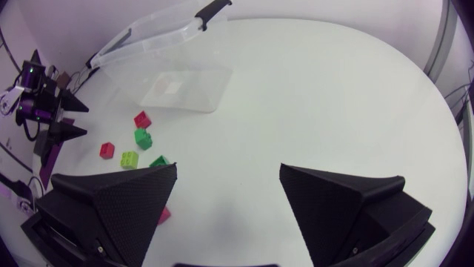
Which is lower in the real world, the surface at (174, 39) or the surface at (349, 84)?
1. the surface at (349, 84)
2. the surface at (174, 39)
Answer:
1
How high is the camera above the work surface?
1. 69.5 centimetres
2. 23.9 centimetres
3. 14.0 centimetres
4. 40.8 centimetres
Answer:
2
